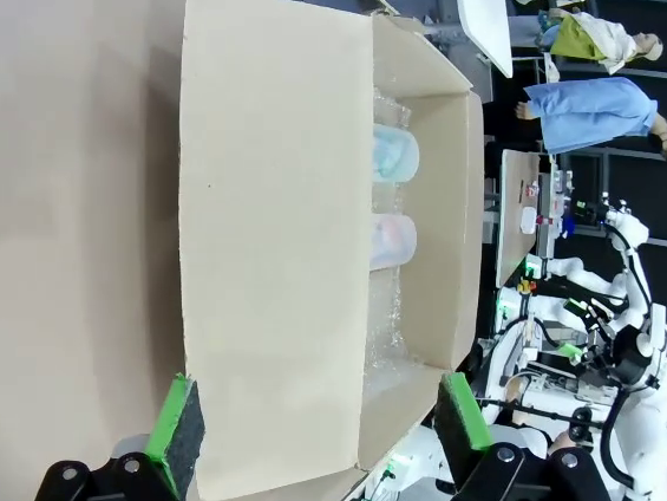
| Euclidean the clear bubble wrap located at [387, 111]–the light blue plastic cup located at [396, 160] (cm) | 6 |
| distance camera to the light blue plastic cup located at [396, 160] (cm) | 46 |
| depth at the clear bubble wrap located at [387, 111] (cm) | 47 |
